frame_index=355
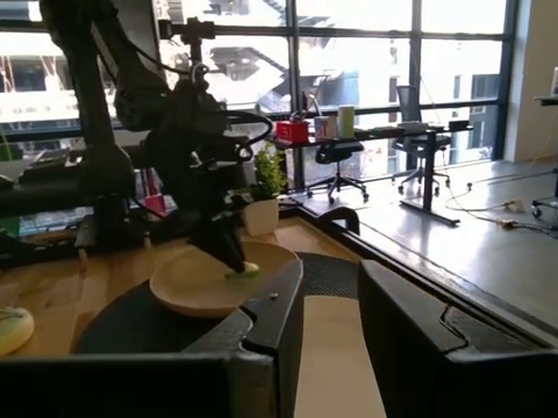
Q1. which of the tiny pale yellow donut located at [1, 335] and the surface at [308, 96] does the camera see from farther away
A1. surface at [308, 96]

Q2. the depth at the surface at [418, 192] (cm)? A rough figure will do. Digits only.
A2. 376

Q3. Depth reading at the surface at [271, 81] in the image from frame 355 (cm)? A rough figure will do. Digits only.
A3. 361

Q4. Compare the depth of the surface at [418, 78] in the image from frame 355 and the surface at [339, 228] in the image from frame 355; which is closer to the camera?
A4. surface at [339, 228] in the image from frame 355

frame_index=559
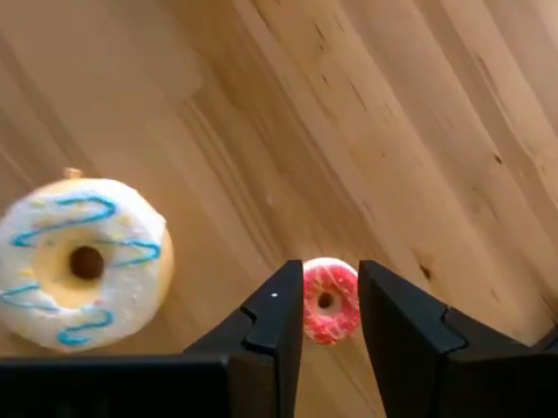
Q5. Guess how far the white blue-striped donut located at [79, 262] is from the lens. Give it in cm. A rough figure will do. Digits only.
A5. 19

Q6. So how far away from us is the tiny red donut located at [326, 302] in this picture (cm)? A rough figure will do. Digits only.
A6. 21

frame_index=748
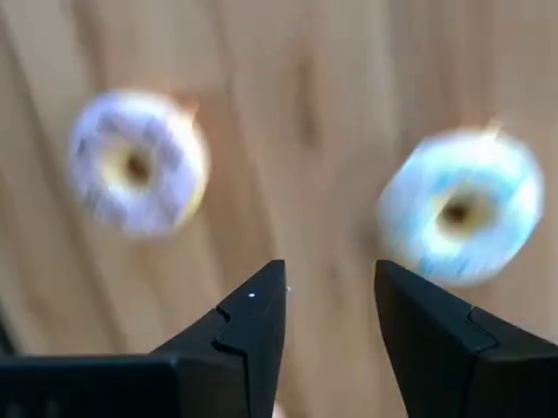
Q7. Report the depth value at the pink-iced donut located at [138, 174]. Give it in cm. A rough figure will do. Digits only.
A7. 22

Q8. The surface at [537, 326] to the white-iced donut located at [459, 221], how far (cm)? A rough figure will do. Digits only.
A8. 11

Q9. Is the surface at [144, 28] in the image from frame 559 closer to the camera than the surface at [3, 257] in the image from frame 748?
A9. yes

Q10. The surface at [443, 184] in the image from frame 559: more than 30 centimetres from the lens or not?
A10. no

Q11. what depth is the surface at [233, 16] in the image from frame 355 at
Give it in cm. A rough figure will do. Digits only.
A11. 340

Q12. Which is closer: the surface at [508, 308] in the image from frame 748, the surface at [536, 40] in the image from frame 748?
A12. surface at [536, 40] in the image from frame 748

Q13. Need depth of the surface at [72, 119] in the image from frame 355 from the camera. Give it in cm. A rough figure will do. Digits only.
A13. 303

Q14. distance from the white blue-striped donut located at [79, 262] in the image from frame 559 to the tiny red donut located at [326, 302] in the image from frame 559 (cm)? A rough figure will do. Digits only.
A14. 13

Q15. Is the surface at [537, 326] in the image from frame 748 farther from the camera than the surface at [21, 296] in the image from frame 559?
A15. yes

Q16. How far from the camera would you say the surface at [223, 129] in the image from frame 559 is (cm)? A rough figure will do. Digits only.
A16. 22

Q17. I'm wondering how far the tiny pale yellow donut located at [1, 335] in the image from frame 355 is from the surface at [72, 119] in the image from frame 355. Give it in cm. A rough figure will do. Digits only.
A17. 304

